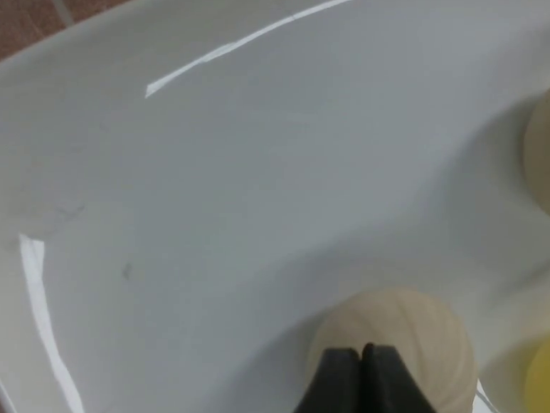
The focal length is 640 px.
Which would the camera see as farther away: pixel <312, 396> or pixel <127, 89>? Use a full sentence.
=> Given pixel <312, 396> and pixel <127, 89>, the farther one from the lens is pixel <127, 89>.
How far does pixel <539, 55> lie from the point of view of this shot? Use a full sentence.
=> From the viewpoint of this photo, pixel <539, 55> is 8 in away.
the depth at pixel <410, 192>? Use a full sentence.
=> Relative to the camera, pixel <410, 192> sits at a depth of 8 in.
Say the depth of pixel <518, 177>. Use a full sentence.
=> Pixel <518, 177> has a depth from the camera of 8 in.
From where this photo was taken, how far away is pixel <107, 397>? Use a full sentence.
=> The depth of pixel <107, 397> is 8 in.
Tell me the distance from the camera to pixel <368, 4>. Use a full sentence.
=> The camera depth at pixel <368, 4> is 7 in.
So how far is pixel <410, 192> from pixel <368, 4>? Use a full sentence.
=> The vector from pixel <410, 192> to pixel <368, 4> has a length of 2 in.
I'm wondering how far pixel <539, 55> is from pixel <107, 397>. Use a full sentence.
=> The Euclidean distance from pixel <107, 397> to pixel <539, 55> measures 7 in.
